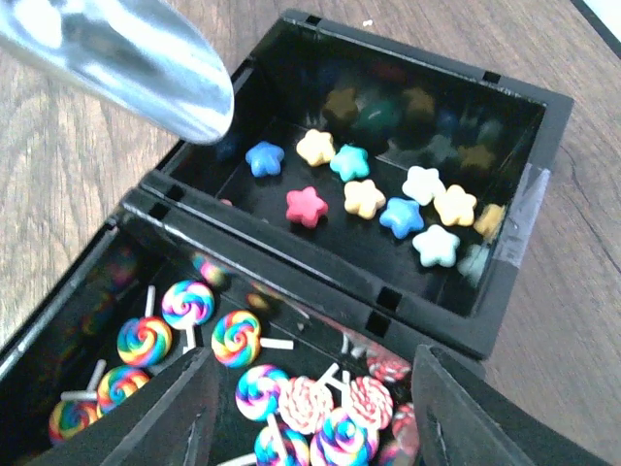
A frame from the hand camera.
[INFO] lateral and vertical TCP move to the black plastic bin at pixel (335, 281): right: 0.7cm, up: 0.3cm
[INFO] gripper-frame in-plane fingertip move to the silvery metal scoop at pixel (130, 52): left: 8.7cm, up: 7.3cm
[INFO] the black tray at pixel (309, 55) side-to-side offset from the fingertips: left: 0.3cm
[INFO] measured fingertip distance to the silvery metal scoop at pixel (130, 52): 16.7cm
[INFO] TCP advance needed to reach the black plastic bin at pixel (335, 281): 3.7cm
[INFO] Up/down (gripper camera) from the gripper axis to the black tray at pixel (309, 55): up
